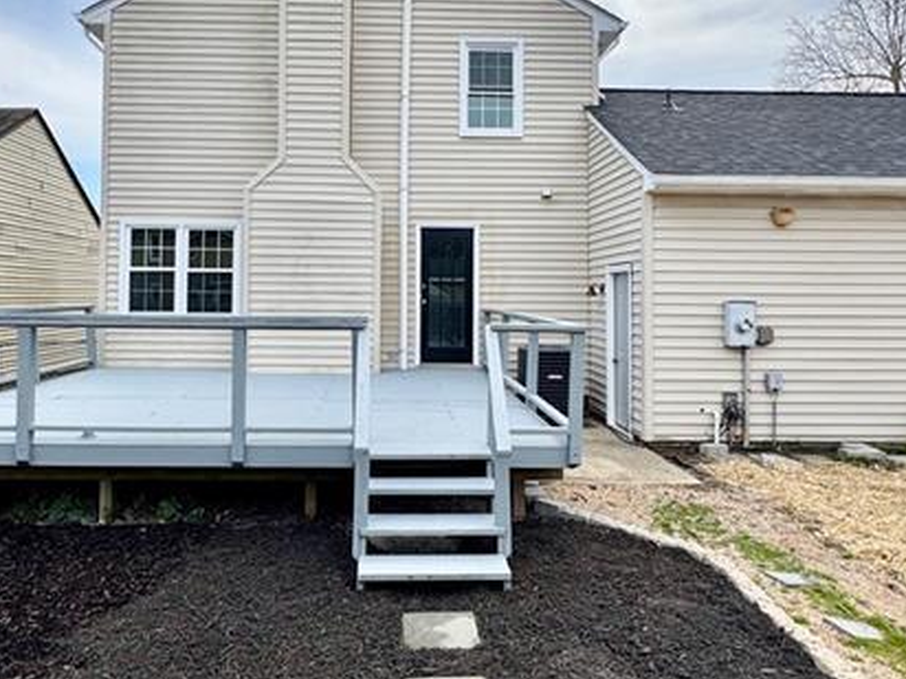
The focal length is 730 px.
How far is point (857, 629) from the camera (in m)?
3.844
